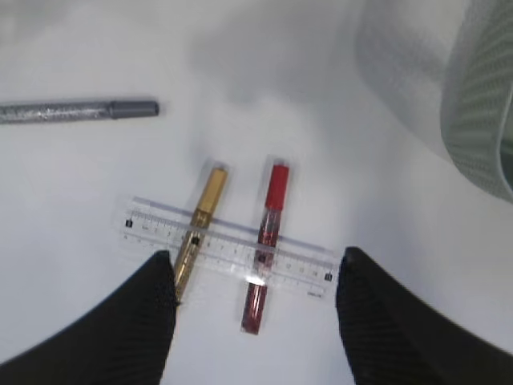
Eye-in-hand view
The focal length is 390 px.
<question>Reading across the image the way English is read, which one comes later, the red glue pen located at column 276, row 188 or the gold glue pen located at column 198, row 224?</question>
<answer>The red glue pen</answer>
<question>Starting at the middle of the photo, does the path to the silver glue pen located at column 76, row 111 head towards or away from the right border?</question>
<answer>Away from</answer>
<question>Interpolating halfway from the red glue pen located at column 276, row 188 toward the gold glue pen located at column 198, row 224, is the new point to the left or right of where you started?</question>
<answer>Left</answer>
